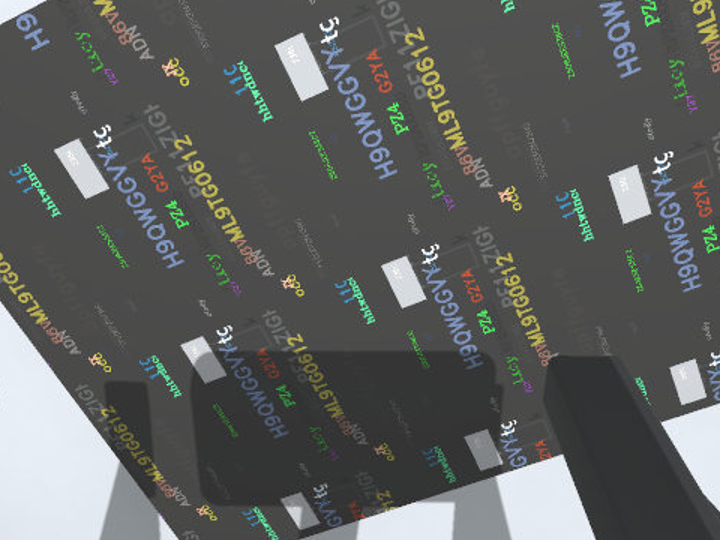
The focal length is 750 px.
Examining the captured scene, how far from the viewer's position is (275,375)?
177 mm

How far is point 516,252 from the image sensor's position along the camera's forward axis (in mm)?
161

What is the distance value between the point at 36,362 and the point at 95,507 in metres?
0.048

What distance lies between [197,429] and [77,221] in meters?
0.058

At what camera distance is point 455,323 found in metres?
0.169

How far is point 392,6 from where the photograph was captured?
0.140 metres

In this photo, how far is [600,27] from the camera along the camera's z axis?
0.462ft

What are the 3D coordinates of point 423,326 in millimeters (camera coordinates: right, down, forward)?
(14, 13, 170)

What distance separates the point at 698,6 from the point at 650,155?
29mm

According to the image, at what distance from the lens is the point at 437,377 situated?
6.91 inches

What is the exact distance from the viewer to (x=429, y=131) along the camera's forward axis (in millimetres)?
150

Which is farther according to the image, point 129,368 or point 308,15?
point 129,368

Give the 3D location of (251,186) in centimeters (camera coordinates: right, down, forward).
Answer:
(-2.2, -1.7, 15.6)

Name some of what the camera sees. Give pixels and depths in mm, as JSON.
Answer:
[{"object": "book", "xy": [399, 194], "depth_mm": 156}]

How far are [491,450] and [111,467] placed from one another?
10.1 centimetres

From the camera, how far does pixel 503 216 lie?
6.21 inches
